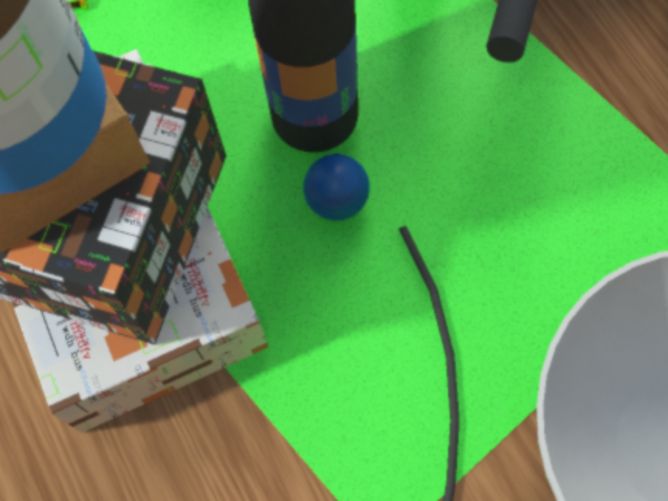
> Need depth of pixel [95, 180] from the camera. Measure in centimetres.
Depth: 49.0 cm.
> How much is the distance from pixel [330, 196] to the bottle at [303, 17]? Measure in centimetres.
Roughly 13.0 cm.
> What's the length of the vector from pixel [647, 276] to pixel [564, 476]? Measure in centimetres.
About 12.2 cm.
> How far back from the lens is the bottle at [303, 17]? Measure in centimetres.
53.8 cm or so.
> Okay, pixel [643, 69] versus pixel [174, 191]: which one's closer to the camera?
Pixel [174, 191], it seems.
